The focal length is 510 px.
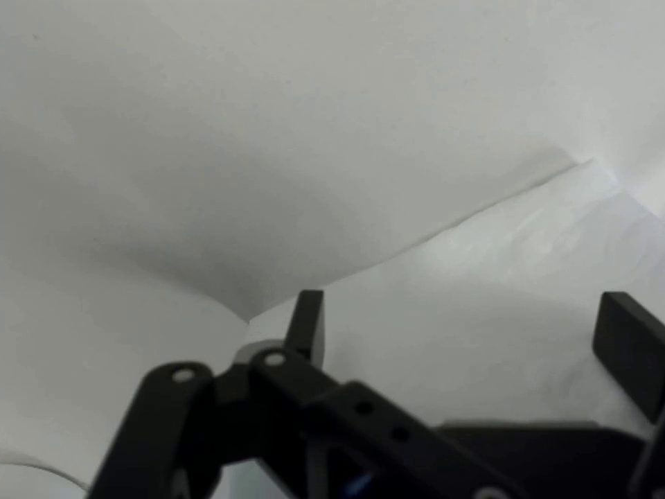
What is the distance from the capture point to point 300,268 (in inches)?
10.21

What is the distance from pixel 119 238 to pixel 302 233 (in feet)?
0.298

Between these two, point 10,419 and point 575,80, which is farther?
point 10,419

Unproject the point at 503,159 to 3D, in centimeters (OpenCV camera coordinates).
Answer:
(8.0, -4.2, 23.1)

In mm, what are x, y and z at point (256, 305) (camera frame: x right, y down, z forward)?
(-39, 29, 268)

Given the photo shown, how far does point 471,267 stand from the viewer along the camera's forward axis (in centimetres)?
23.5

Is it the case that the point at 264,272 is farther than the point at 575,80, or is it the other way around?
the point at 264,272

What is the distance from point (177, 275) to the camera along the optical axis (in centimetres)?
26.4

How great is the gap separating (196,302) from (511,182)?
0.169 meters

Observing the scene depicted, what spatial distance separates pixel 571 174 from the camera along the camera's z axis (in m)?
0.232

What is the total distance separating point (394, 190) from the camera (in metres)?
0.241

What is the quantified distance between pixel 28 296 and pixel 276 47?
0.182 m

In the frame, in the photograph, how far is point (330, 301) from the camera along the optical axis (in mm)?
250

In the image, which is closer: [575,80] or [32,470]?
[575,80]

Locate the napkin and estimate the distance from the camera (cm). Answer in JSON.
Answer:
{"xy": [511, 257], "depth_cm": 22.9}

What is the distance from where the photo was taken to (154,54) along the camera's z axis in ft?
0.728

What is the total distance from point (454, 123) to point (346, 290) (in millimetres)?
95

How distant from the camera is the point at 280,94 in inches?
8.90
